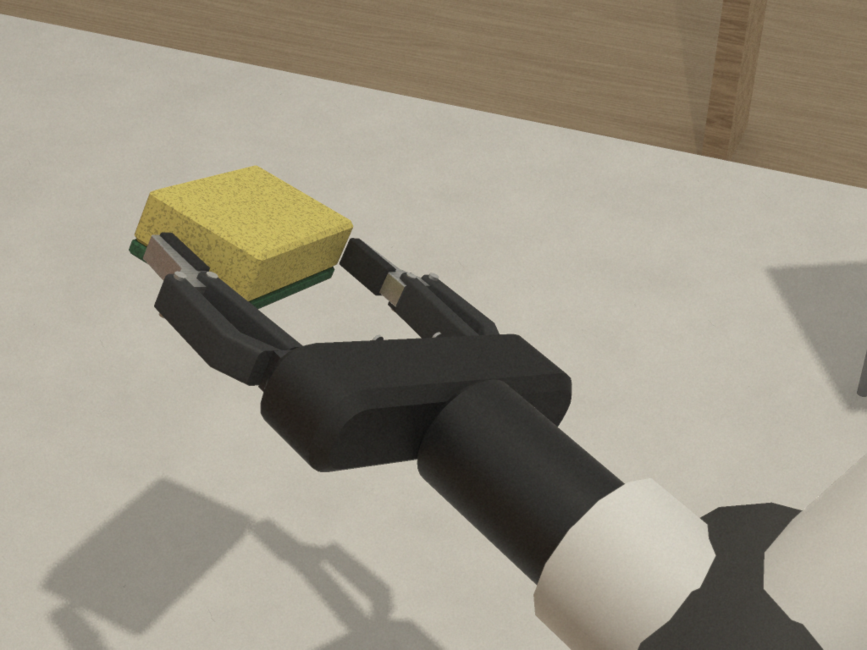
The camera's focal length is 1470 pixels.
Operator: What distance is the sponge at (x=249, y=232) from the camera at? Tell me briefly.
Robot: That's 582 millimetres.
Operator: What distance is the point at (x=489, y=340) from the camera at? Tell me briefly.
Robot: That's 579 millimetres.
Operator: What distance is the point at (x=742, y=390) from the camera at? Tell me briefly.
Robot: That's 933 millimetres.
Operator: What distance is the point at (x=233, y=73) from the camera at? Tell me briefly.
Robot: That's 1282 millimetres.
